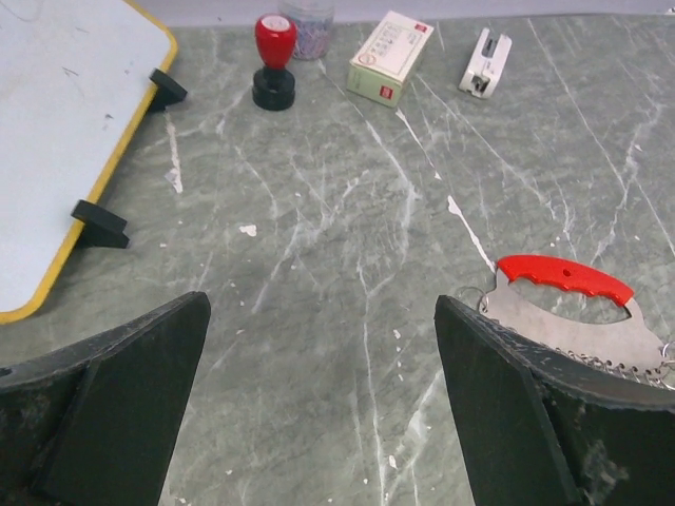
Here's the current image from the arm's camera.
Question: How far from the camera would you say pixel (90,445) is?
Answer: 8.0 centimeters

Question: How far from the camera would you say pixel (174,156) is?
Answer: 34.3 centimeters

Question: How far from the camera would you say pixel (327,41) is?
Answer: 44.2 centimeters

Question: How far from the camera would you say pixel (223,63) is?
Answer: 41.7 centimeters

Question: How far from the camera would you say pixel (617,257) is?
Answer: 36.2 centimeters

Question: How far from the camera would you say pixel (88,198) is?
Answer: 27.8 centimeters

